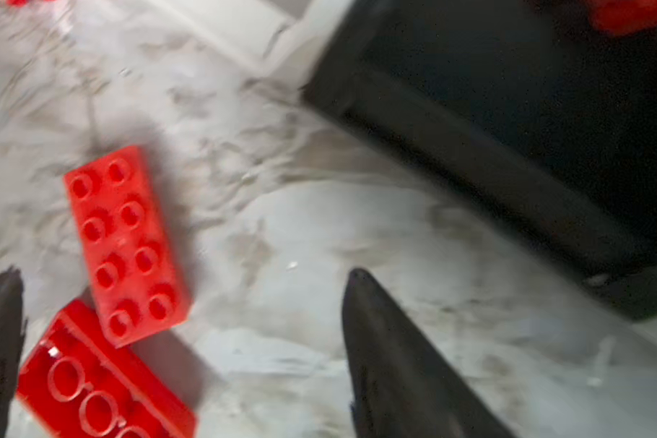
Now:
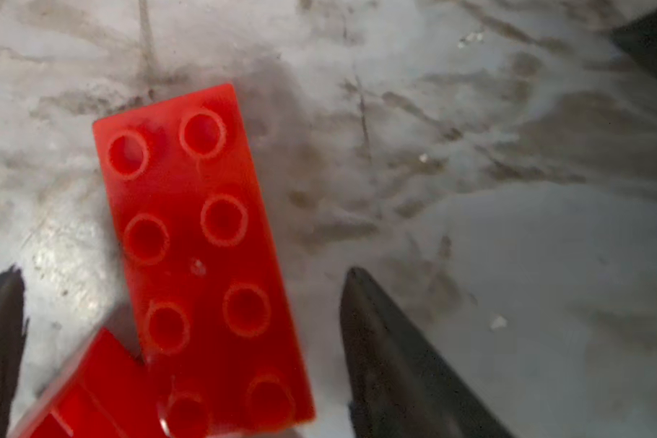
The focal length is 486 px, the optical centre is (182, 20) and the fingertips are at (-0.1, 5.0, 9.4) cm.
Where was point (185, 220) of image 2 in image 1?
[111, 218]
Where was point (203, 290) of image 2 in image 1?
[122, 254]
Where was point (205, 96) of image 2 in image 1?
[121, 152]
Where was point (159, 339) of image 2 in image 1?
[101, 285]
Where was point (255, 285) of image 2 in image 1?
[149, 246]
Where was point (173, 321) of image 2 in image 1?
[107, 274]
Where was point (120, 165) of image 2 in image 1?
[77, 194]
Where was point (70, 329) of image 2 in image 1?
[58, 306]
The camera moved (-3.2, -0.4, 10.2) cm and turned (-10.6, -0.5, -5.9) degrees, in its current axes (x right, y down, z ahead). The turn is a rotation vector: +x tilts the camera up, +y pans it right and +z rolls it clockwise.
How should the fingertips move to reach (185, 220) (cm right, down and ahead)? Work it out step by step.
Same point in image 1: (111, 218)
Lens distortion: small
Without the rotation = (111, 218) rotated by (10.6, 0.5, 5.9) degrees = (105, 112)
Parallax in y = 112 - 220 = -108 px
Pixels from centre = 112 - 20 = 92 px
Depth = (focal length * move down - pixels from centre * move ahead) / parallax = (486 * (-0.4) - 92 * 10.2) / (-108) = (-194.4 - 938.4) / (-108) = -1132.8 / (-108) = 10.5 cm
Right of the camera ~ 0.1 cm
Down from the camera ~ 4.1 cm
From the fingertips = (right, down, depth) - fingertips = (0.1, 4.1, 10.5) - (-0.1, 5.0, 9.4) = (0.2, -0.9, 1.1) cm
Would the fingertips close on that exact spot? maybe
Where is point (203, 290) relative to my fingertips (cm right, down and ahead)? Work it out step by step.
Same point in image 1: (122, 254)
Lens distortion: small
Without the rotation = (122, 254) rotated by (10.6, 0.5, 5.9) degrees = (112, 145)
Parallax in y = 145 - 290 = -145 px
Pixels from centre = 145 - 20 = 125 px
Depth = (focal length * move down - pixels from centre * move ahead) / parallax = (486 * (-0.4) - 125 * 10.2) / (-145) = (-194.4 - 1275) / (-145) = -1469.4 / (-145) = 10.1 cm
Right of the camera ~ 0.4 cm
Down from the camera ~ 5.3 cm
From the fingertips = (right, down, depth) - fingertips = (0.4, 5.3, 10.1) - (-0.1, 5.0, 9.4) = (0.5, 0.3, 0.7) cm
Would the fingertips close on that exact spot? yes
